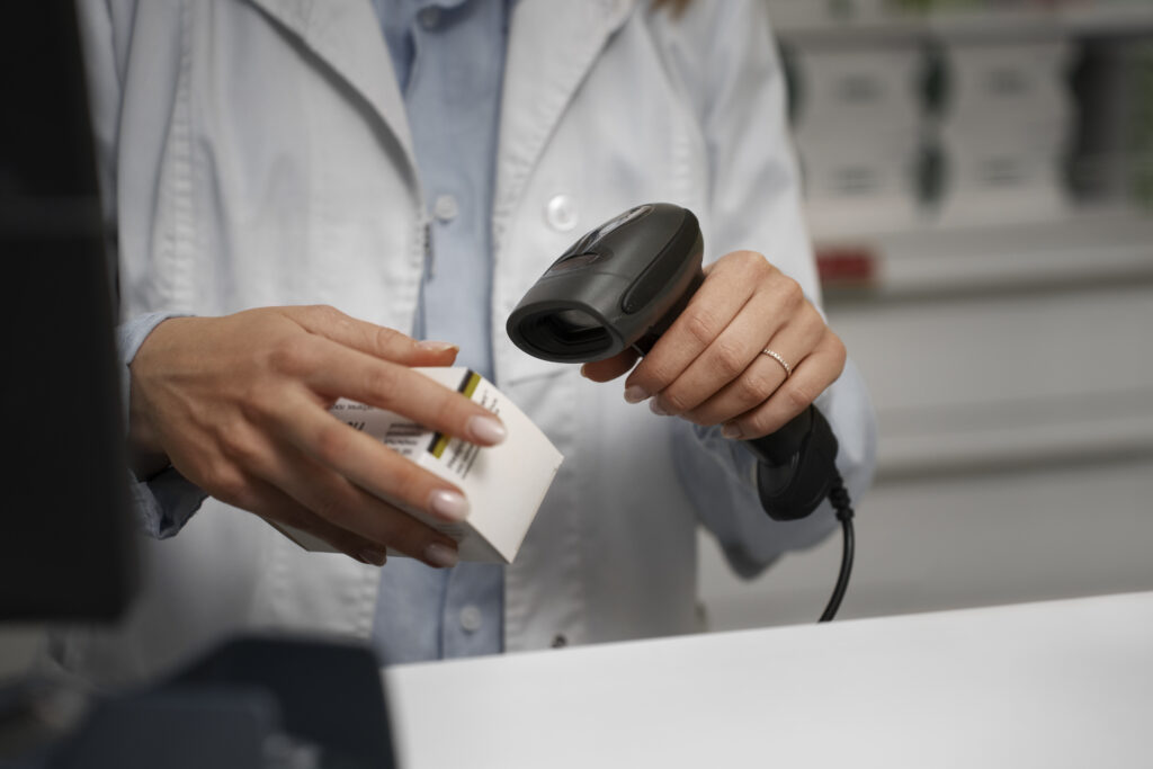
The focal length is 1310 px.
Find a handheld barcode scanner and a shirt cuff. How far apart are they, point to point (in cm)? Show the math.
Handheld barcode scanner: pixel (644, 306), depth ≈ 50.1 cm
Shirt cuff: pixel (167, 483), depth ≈ 57.1 cm
Difference in the image plane ≈ 21.8 cm
Depth difference = 57.1 - 50.1 = 7.0 cm
Total distance = sqrt(difference in the image plane^2 + depth difference^2) = sqrt(21.8^2 + 7.0^2) = 22.9 cm
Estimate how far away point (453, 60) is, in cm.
68.2
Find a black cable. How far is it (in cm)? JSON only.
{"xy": [848, 550], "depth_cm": 60.9}
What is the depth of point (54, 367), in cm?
33.4
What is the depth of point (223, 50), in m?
0.659
